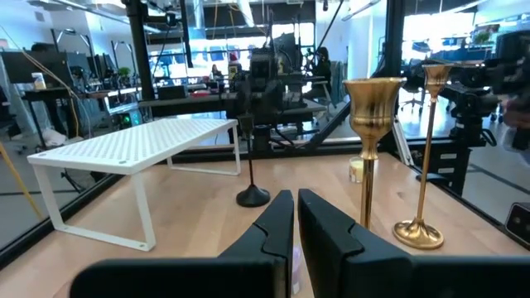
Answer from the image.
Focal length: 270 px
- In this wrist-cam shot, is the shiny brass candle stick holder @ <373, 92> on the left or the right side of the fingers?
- Right, as far as I can tell.
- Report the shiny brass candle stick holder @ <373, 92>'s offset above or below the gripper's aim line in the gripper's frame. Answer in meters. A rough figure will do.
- You'd move 0.04 m up.
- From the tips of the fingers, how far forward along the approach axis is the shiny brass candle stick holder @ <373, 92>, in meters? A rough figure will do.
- Around 0.04 m to go.
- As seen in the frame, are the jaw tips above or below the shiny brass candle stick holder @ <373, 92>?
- In the frame, the jaw tips are below the shiny brass candle stick holder @ <373, 92>.
